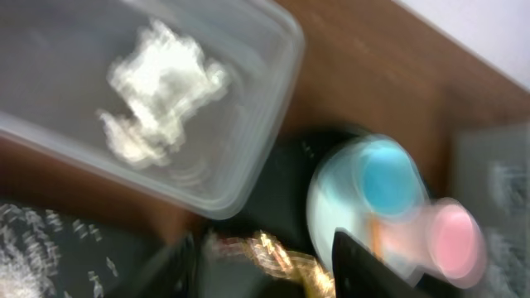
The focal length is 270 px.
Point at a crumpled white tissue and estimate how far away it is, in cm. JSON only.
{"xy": [161, 91], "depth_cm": 28.3}
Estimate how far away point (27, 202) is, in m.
0.234
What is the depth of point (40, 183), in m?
0.239
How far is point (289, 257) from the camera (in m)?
0.304
